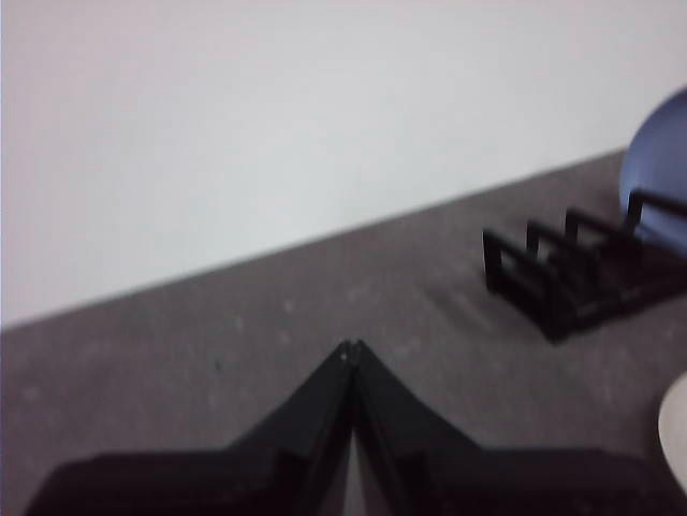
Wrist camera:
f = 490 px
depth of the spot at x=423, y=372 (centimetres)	46
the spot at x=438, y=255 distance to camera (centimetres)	67
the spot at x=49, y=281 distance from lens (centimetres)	72
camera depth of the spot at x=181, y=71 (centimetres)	66
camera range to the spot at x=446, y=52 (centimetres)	75
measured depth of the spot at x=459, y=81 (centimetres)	77
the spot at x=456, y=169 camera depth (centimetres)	83
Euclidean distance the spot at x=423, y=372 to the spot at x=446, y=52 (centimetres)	52
